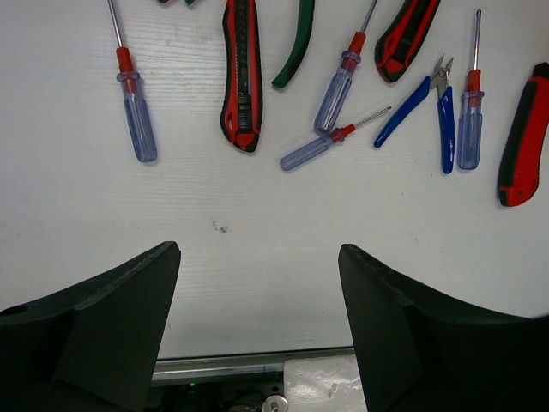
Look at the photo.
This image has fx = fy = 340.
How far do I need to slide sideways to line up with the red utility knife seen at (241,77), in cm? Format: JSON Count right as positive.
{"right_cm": -2}
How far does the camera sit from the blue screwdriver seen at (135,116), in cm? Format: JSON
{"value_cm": 30}
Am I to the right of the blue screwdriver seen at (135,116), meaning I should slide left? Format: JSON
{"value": true}
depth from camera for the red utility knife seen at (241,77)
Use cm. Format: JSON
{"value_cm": 31}
